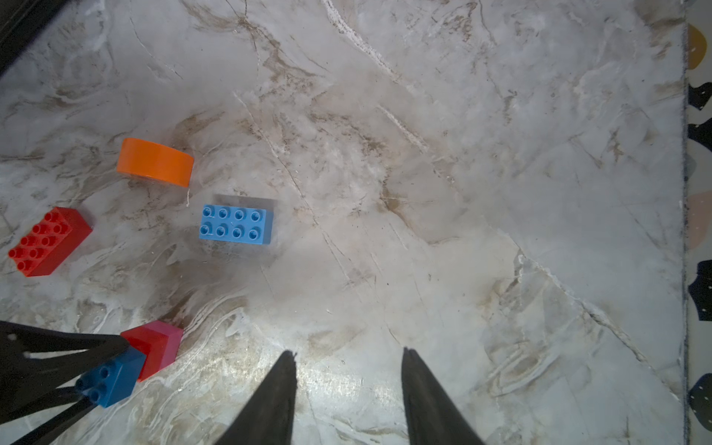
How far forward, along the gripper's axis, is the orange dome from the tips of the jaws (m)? Close to 0.173 metres.
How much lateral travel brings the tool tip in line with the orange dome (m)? 0.190 metres left, more or less.
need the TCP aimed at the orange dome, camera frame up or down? Up from the camera's view.
